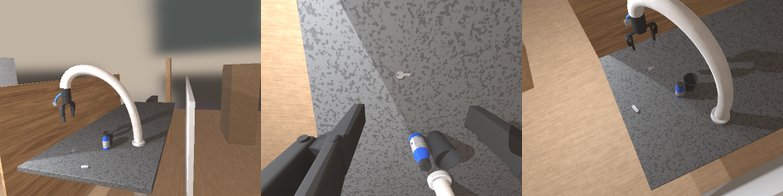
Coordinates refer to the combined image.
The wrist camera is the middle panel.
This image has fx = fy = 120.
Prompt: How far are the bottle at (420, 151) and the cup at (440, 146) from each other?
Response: Estimated: 5.4 centimeters.

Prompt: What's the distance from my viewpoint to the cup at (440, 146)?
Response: Close to 31.1 centimeters.

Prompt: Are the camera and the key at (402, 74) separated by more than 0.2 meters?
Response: yes

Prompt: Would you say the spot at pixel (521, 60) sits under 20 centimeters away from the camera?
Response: no

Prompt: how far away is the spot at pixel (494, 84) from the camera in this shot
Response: Somewhere near 33.6 centimeters.

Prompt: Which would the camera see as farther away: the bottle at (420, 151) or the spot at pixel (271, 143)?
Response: The spot at pixel (271, 143) lies farther out.

